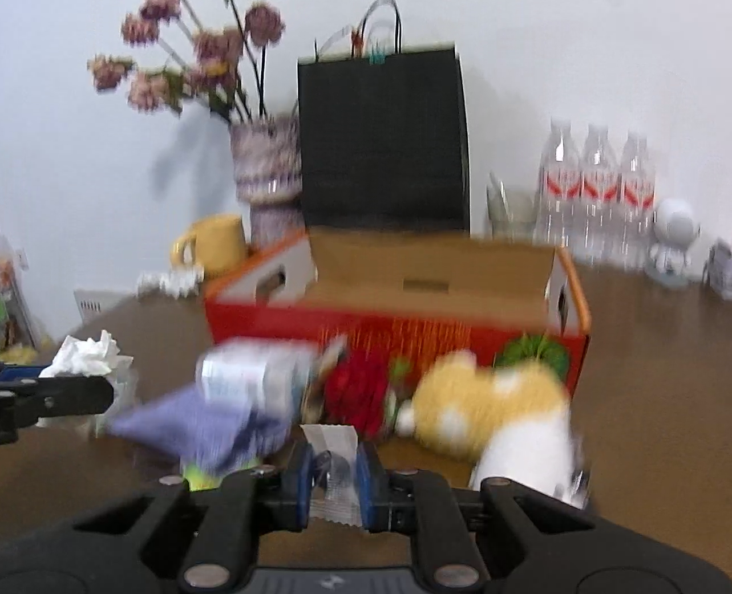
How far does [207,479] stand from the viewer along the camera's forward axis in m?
0.232

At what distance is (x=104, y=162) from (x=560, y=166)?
3.539 feet

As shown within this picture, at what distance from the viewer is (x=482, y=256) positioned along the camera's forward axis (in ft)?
1.673

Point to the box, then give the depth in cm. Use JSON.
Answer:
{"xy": [447, 328], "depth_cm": 30.8}

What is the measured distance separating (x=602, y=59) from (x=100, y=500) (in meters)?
0.840

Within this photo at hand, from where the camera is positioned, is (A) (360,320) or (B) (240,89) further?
(B) (240,89)

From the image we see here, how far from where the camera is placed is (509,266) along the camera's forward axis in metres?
0.503

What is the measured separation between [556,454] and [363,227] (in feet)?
1.679

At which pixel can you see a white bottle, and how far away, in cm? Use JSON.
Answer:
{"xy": [253, 377], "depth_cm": 29.6}

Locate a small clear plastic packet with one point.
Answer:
(333, 471)

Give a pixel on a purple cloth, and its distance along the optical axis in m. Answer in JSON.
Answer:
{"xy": [196, 425], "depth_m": 0.248}

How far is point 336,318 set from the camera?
1.095 ft

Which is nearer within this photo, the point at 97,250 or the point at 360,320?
the point at 360,320

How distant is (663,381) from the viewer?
33.1 centimetres

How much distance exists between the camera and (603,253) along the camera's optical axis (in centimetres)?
62.5

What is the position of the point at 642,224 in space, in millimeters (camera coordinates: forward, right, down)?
(567, 439, -128)

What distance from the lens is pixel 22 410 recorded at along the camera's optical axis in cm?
11.1

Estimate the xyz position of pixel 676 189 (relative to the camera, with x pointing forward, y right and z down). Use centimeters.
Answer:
(56.1, 52.6, -20.0)

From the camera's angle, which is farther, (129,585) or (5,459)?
(5,459)

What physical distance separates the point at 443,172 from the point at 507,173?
15.3 centimetres

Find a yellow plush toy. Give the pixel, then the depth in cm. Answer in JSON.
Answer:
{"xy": [487, 402], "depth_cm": 24.7}

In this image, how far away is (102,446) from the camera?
0.287m
